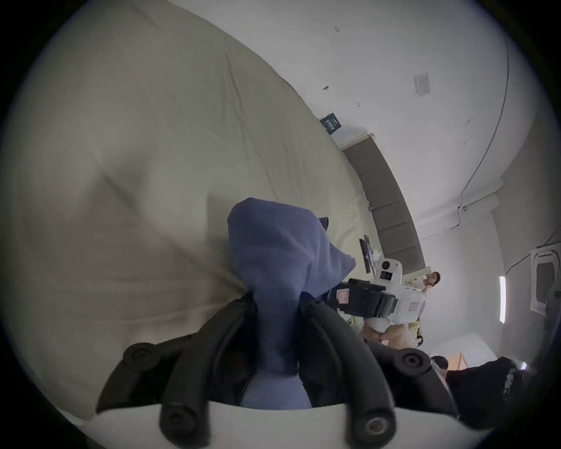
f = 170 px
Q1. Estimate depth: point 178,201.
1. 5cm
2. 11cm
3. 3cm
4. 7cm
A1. 2

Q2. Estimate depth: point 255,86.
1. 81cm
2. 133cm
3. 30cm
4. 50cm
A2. 3

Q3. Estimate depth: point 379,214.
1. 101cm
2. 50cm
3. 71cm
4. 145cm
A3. 1

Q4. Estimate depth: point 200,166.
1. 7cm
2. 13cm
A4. 2

